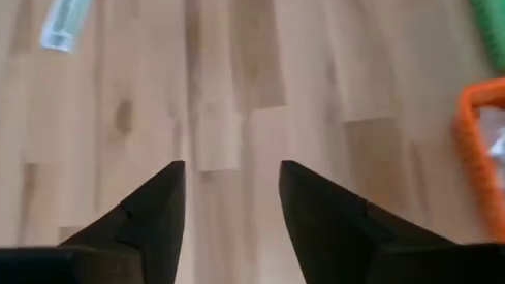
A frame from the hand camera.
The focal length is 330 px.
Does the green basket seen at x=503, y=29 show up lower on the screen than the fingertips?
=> no
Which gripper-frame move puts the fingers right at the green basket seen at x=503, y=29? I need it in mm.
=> 185 mm right, 32 mm up, 128 mm forward
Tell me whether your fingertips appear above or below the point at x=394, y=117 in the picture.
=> below
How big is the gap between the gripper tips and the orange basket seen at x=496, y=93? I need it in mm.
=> about 194 mm
